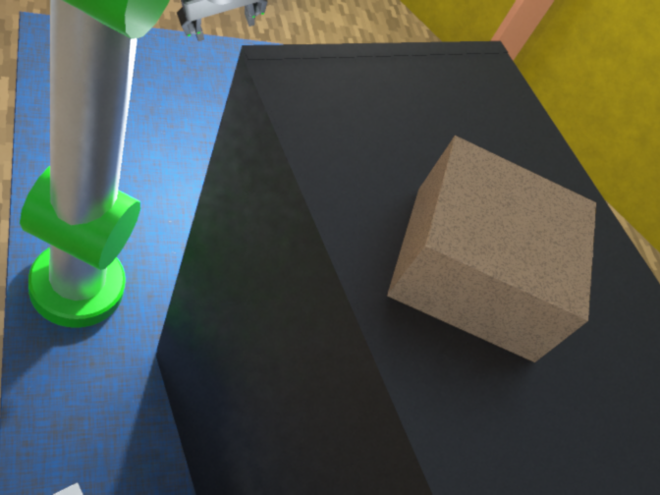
direct distance the box at (x=498, y=251)–pixel (x=484, y=414) = 4.3 in
real distance pixel (x=139, y=254) to pixel (x=131, y=261) = 0.8 in
camera range gap pixel (x=141, y=354) over the box at (x=498, y=251) = 23.1 in
how much farther pixel (x=641, y=28) is than pixel (x=484, y=414) = 81.6 in
nearer the camera, pixel (x=625, y=453) or pixel (x=131, y=261) = pixel (x=625, y=453)
